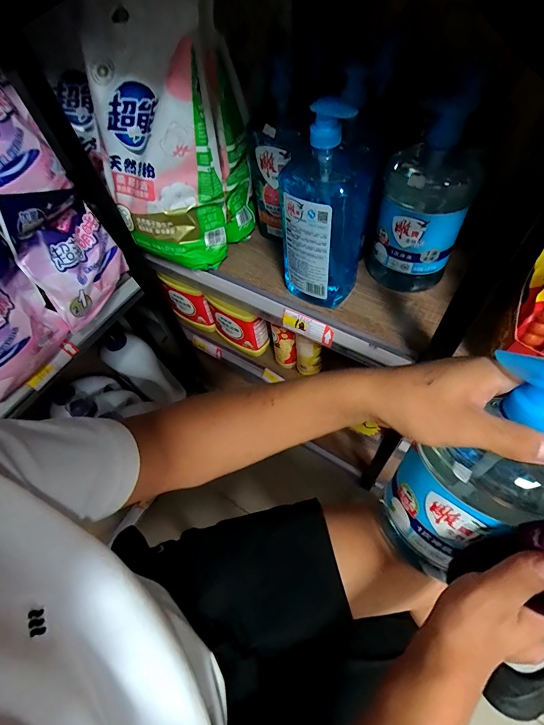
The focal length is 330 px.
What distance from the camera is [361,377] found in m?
0.262

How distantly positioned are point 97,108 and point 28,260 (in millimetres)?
247

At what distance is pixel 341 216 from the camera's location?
1.376ft

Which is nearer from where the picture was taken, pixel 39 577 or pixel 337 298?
pixel 39 577

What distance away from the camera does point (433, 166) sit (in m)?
0.427

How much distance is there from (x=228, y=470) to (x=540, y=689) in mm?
686

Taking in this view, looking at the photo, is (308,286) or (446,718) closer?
(446,718)

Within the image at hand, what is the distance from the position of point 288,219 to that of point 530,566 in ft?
1.393

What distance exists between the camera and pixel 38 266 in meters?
0.478

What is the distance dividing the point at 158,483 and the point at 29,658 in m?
0.149

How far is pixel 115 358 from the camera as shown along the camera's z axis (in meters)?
0.953

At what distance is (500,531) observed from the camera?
0.253 m

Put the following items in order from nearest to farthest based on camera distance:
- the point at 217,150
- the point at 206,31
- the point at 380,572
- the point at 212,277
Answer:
the point at 380,572 → the point at 206,31 → the point at 217,150 → the point at 212,277

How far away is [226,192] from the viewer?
22.63 inches

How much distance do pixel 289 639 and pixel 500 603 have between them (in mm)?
260

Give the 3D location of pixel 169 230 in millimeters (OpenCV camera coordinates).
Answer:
(-172, -222, 562)

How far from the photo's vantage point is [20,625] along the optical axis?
0.647ft

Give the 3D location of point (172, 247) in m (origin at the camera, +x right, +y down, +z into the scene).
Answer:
(-0.170, -0.197, 0.571)

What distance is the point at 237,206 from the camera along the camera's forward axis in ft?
2.033

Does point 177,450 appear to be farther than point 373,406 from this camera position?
Yes

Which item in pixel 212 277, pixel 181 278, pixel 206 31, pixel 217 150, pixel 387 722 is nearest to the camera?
pixel 387 722

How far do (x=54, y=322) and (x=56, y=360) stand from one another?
0.067 metres

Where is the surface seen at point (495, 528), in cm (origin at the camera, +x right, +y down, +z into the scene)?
(17.0, 12.7, 25.5)
